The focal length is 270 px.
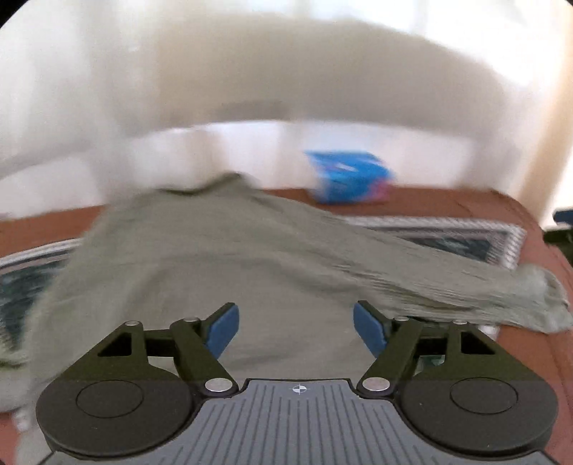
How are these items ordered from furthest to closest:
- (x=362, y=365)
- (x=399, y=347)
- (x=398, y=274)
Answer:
(x=398, y=274)
(x=362, y=365)
(x=399, y=347)

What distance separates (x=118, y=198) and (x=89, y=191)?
6.6cm

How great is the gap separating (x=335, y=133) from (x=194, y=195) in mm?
241

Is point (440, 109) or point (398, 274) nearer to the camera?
point (398, 274)

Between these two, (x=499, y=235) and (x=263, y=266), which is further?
(x=499, y=235)

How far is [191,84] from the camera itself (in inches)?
12.11

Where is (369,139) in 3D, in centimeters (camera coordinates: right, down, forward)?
(12.0, -17.5, 41.7)

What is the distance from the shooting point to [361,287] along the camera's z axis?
25.3 cm

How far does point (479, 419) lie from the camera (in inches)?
1.58

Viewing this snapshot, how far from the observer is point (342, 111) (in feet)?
1.24

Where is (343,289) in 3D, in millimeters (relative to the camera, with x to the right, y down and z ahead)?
(43, 46, 251)

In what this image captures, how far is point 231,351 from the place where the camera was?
0.21 m

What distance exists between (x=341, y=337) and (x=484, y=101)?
19.33 inches

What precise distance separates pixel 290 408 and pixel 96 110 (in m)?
0.46

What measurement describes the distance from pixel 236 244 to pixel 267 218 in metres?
0.06

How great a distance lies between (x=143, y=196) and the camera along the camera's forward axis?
12.68 inches

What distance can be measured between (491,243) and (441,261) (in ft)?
0.49

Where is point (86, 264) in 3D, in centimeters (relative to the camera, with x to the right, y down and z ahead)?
(-24.6, 2.6, 23.4)

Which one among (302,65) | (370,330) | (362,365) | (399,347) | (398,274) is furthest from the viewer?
(302,65)

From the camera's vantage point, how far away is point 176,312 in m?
0.22

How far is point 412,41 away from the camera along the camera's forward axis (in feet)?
0.95

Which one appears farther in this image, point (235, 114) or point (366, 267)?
point (235, 114)

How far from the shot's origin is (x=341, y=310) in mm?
242
